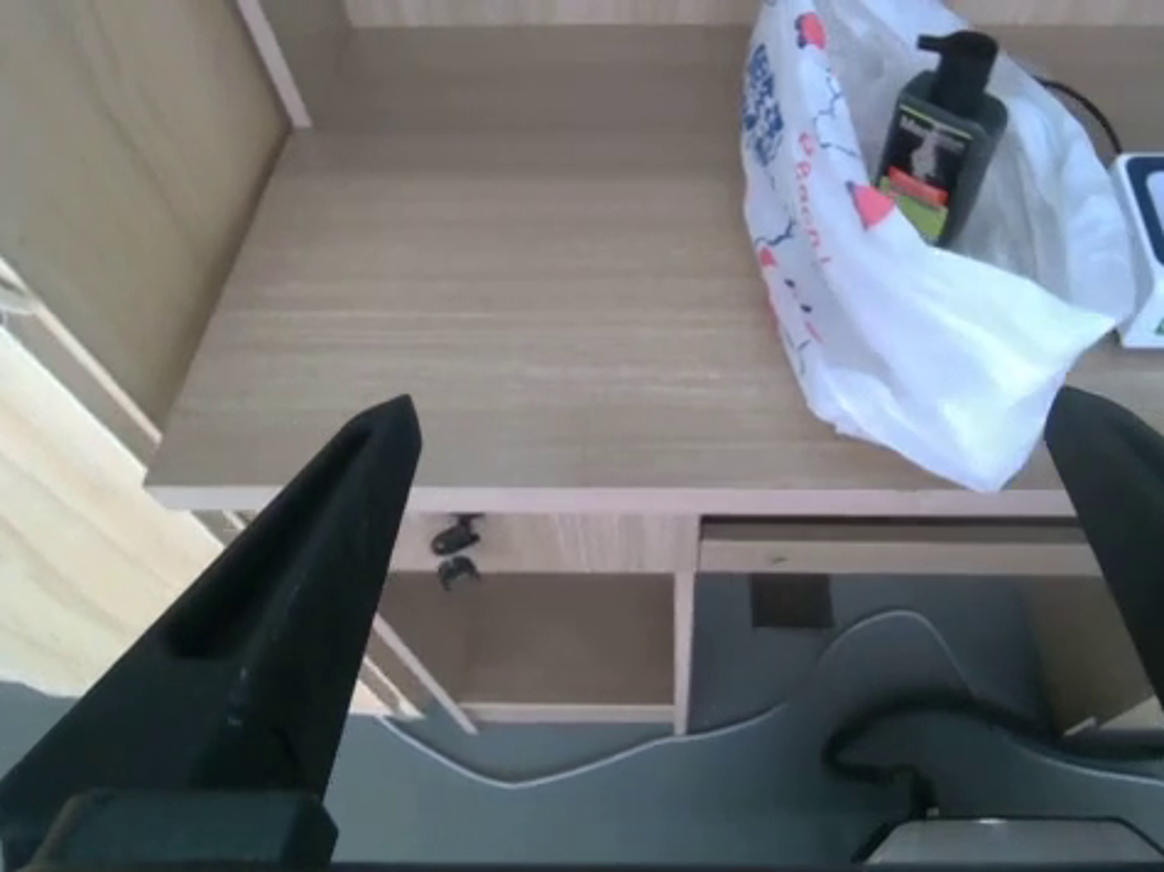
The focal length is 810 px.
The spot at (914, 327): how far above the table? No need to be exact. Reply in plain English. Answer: It's 3 in up.
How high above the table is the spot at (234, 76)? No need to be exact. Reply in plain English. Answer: Its height is 2 in.
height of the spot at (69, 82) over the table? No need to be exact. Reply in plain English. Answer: Its height is 5 in.
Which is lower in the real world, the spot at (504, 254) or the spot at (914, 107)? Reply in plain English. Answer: The spot at (504, 254) is lower.
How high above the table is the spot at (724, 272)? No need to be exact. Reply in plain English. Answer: It's 0 in up.
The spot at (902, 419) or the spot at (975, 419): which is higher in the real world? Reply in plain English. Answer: It's the spot at (975, 419).
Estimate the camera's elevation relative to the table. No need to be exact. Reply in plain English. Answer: It's 15 in up.
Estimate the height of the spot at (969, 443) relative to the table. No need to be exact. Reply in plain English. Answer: It's 2 in up.
